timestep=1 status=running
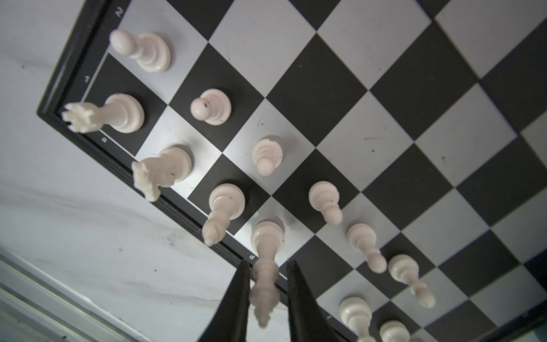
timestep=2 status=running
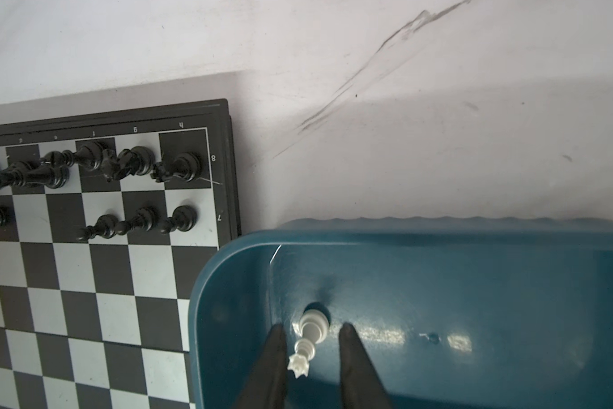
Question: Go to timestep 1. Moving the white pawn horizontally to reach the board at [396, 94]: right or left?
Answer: Right

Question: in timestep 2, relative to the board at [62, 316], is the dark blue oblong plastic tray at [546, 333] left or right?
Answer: Right

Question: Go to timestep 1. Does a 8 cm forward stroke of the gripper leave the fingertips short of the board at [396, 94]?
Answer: No

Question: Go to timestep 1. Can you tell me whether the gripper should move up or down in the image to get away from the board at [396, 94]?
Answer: Down

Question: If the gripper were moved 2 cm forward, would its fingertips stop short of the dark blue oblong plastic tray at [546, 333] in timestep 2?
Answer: Yes

